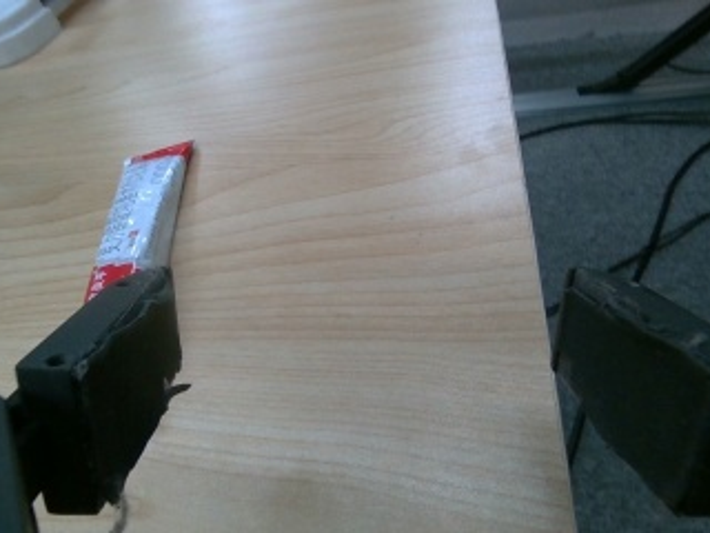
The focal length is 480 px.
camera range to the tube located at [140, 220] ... 17.0 centimetres
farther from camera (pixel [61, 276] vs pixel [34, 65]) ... pixel [34, 65]
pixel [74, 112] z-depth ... 27.6 centimetres
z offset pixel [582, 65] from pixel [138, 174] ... 119.3 centimetres
